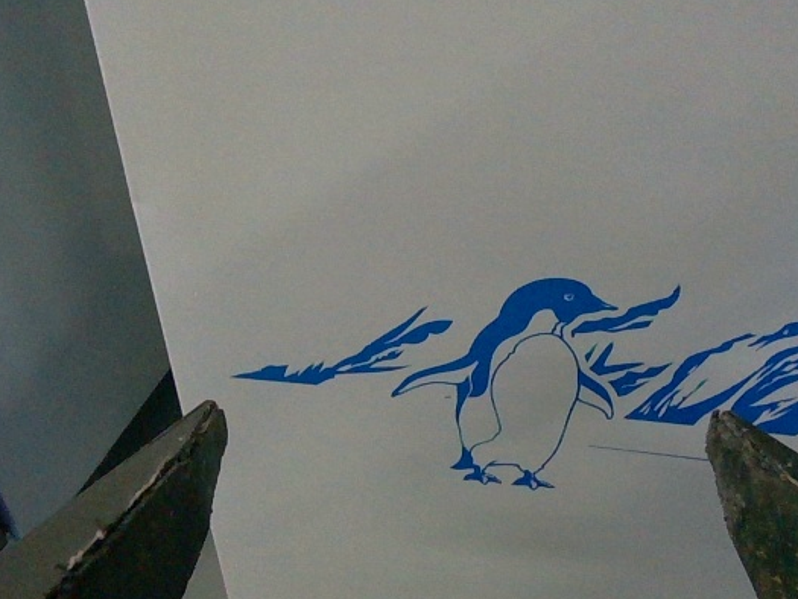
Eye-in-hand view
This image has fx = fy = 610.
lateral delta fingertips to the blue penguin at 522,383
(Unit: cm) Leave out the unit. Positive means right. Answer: 4.3
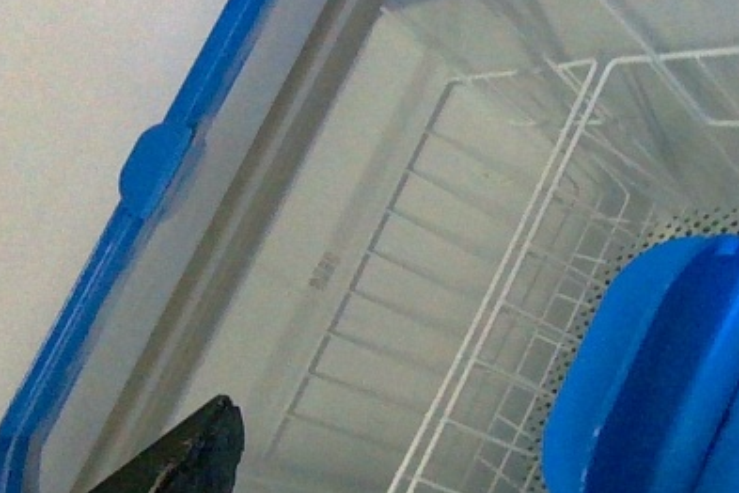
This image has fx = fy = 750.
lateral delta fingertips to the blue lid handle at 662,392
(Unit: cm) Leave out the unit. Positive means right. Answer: 3.3
